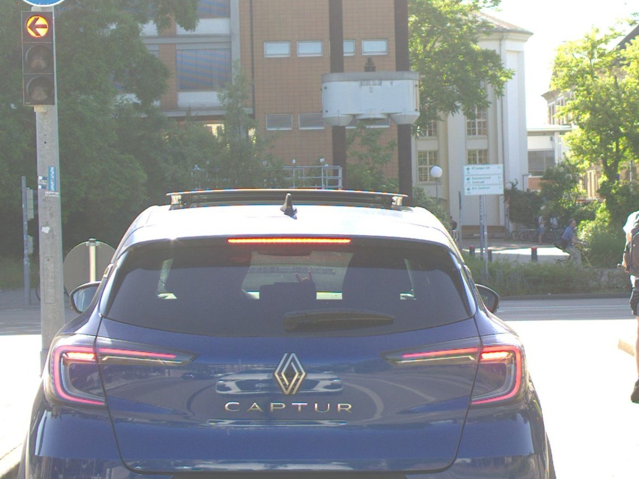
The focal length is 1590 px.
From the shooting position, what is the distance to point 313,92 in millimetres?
79559

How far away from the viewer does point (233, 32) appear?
7971 cm

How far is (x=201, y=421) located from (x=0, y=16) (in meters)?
47.3

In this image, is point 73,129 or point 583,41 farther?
point 583,41

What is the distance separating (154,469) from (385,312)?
856mm

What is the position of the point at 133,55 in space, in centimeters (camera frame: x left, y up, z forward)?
(638, 627, 5478)

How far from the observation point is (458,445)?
16.1 ft

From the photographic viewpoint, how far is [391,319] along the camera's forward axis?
500cm

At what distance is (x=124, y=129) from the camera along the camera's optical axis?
53.2 m

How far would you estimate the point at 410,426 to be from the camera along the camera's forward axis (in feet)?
16.1

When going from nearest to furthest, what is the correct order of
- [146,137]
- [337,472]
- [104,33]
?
[337,472], [104,33], [146,137]

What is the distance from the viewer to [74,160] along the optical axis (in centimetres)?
6146

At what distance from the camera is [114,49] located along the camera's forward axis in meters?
54.4

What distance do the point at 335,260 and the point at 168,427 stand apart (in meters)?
0.78

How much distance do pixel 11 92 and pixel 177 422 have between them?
160ft

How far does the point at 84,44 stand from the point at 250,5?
25803 millimetres

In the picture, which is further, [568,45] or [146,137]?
[568,45]

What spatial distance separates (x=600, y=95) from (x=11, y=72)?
1282 inches

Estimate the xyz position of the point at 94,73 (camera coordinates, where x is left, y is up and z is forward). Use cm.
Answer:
(753, 551, 5334)

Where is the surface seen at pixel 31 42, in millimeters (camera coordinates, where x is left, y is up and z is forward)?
(9340, 6360, 51872)

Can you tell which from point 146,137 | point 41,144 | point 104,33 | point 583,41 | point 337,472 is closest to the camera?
point 337,472

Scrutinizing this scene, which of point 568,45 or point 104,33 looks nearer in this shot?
point 104,33

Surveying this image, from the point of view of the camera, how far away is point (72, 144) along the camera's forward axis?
5265cm
